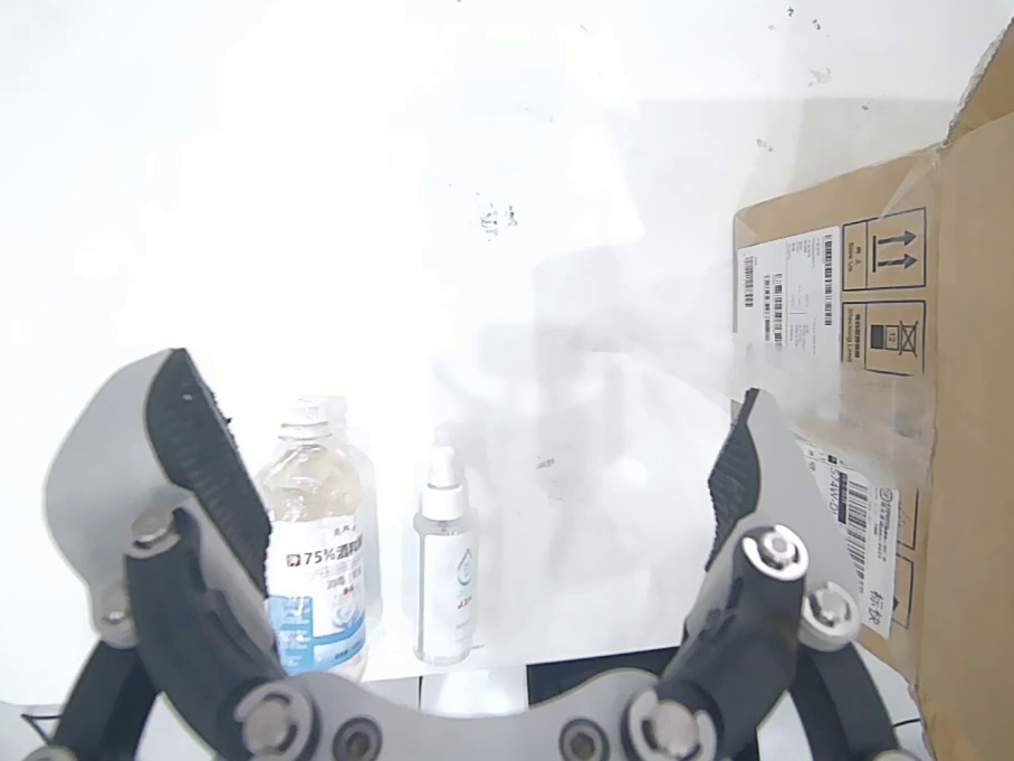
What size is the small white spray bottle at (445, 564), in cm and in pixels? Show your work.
Real size ≈ 15.3 cm
Endpoints: (442, 427), (448, 666)
Apparent size = √((448 - 442)² + (666 - 427)²) = 239 px
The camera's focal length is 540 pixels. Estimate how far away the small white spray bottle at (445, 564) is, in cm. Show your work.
Distance from the camera = focal length × real size / apparent size = 540 × 15.3 / 239 = 34.6 cm
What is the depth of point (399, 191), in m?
0.341
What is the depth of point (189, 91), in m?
0.326
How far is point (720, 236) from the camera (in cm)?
35.9
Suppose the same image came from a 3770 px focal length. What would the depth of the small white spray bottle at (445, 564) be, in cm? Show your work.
Distance from the camera = focal length × real size / apparent size = 3770 × 15.3 / 239 = 241.3 cm
